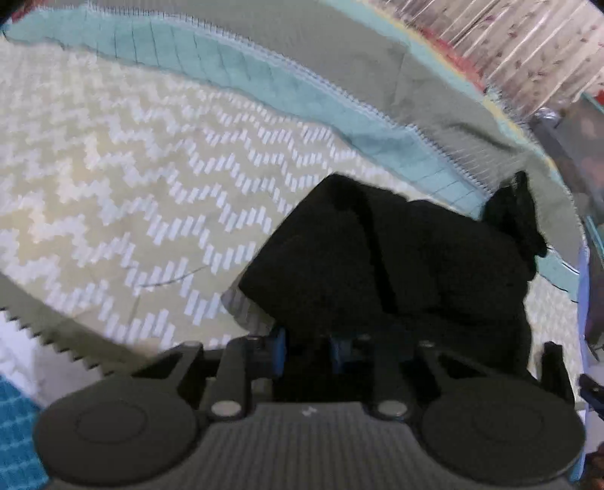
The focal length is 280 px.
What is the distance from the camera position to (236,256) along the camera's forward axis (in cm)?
16.7

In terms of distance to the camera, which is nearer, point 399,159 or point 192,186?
point 192,186

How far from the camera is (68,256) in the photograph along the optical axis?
0.110 m

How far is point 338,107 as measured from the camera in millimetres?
288

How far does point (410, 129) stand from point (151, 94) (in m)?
0.310

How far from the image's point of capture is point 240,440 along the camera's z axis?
0.158ft

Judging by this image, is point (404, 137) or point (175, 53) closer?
point (175, 53)

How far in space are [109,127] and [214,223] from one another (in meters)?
0.121

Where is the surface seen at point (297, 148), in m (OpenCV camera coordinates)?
(-0.010, -0.099, 0.238)

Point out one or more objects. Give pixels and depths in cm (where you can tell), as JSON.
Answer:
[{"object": "zigzag bedspread", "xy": [132, 181], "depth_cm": 14.9}, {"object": "black pants", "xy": [396, 259]}]

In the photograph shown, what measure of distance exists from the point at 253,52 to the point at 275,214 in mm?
217

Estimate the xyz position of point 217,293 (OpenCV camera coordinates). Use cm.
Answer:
(-5.1, 1.9, 15.1)

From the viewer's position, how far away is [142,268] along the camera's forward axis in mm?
133

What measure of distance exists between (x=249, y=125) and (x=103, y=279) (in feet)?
0.573

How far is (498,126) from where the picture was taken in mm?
426

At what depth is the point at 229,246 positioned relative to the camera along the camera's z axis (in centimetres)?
16.7

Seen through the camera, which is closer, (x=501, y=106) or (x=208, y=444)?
(x=208, y=444)

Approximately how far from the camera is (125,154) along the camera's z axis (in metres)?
0.154
